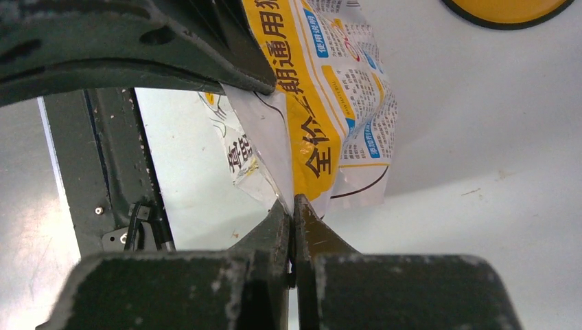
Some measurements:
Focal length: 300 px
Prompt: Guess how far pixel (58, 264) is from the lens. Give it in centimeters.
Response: approx. 39.2 cm

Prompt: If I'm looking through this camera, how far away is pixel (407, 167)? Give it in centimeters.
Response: approx. 37.8 cm

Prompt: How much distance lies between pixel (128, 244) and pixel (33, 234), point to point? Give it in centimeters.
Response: approx. 14.1 cm

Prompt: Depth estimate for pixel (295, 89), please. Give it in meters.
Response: approx. 0.161 m

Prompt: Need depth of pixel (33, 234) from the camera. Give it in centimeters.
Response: approx. 39.7 cm

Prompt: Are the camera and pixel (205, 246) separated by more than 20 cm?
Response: yes

